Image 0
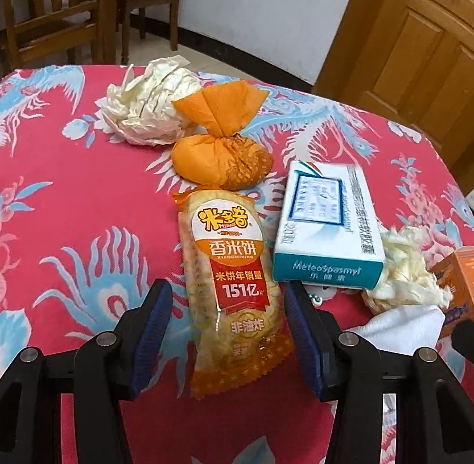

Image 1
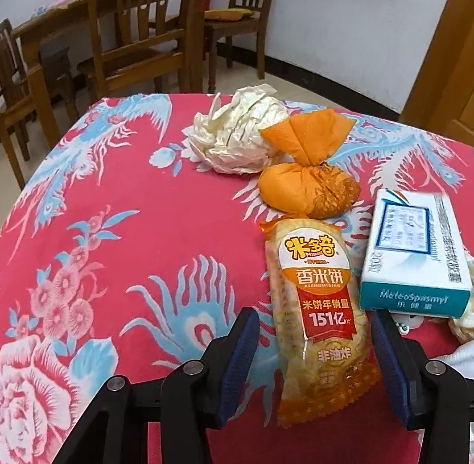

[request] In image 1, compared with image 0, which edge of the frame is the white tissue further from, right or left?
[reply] left
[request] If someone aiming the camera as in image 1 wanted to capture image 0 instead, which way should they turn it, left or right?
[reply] right
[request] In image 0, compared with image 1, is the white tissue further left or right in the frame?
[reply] left
